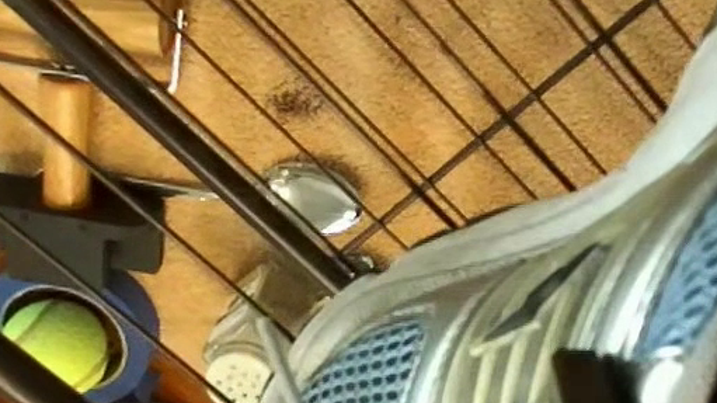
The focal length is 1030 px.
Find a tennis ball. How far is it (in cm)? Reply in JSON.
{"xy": [58, 332], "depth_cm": 62.7}
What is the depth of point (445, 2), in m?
0.538
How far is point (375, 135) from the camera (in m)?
0.580
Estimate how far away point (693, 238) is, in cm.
15.0
